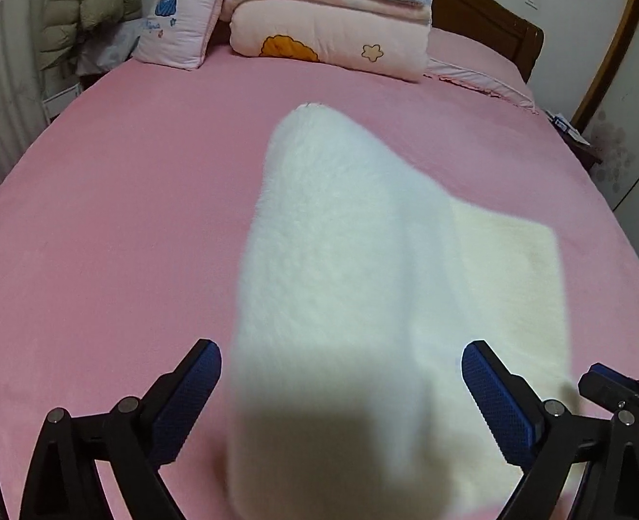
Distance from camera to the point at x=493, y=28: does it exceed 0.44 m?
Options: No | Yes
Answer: Yes
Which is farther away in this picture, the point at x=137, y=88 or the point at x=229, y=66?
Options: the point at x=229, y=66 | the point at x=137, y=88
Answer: the point at x=229, y=66
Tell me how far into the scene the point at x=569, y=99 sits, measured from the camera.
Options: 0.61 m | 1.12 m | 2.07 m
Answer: 1.12 m
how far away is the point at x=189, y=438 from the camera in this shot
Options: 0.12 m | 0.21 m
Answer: 0.21 m
